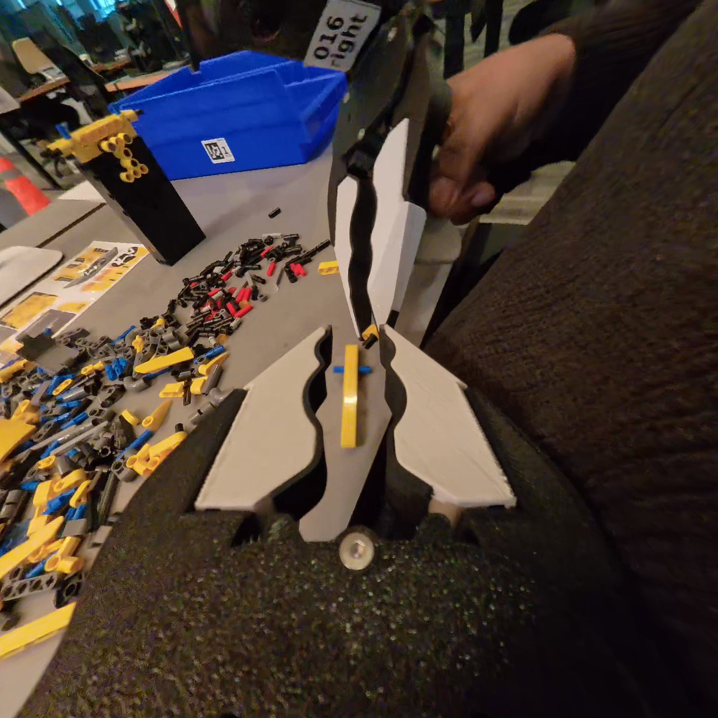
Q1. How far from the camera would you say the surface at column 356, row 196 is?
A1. Approximately 175 millimetres.

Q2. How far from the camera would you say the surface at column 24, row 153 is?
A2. Approximately 2934 millimetres.

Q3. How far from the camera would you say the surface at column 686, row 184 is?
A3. Approximately 80 millimetres.

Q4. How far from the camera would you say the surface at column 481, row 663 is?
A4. Approximately 40 millimetres.

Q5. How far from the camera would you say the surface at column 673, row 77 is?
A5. Approximately 93 millimetres.

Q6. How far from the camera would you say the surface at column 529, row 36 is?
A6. Approximately 1482 millimetres.

